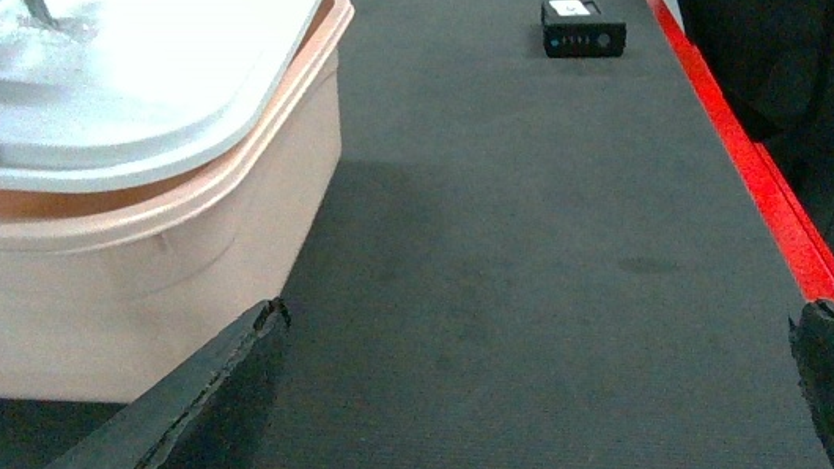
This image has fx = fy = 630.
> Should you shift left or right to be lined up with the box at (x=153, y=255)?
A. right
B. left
B. left
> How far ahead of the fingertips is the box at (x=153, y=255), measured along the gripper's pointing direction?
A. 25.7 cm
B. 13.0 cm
B. 13.0 cm
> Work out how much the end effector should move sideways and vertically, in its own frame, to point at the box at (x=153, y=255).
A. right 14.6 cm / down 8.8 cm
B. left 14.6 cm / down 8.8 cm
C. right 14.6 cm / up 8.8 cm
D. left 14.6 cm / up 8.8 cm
B. left 14.6 cm / down 8.8 cm
